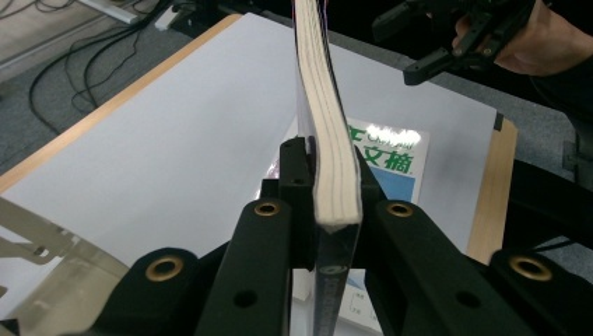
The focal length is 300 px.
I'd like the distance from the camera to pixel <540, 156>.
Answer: 135cm.
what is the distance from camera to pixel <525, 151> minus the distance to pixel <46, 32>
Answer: -23cm.
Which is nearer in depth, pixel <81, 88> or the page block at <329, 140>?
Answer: The page block at <329, 140>.
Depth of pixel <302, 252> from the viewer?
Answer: 8cm.
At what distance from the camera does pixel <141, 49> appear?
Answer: 158cm.
